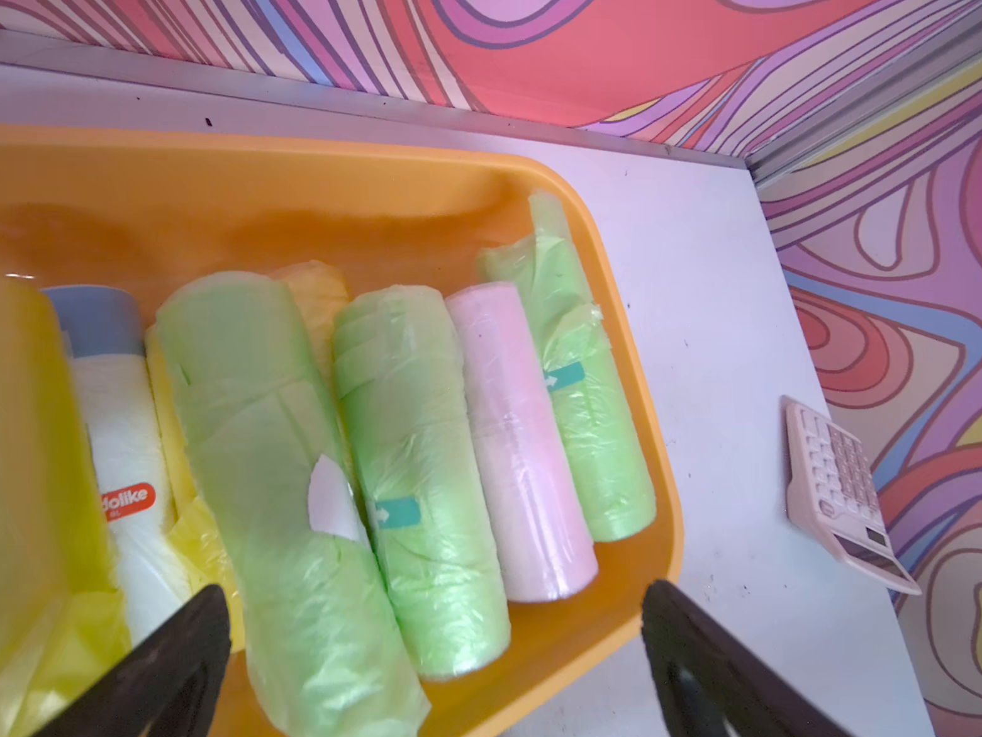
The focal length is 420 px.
Is it false that the green trash bag roll at pixel (326,659) sits right of the photo's centre?

Yes

A list of the two items meant to run from left to right was accidentally written right to left. Which item heads that mistaken list, the green trash bag roll at pixel (326,659) or the bright green roll at pixel (540,263)?

The bright green roll

If the two were slid sideways, each keeping its distance from the camera, until they overlapped in the picture, which of the green trash bag roll at pixel (326,659) or the bright green roll at pixel (540,263) would be partly hidden?

The bright green roll

If this photo were mirrored horizontally, on which side of the gripper would the bright green roll at pixel (540,263) appear, right or left?

Left

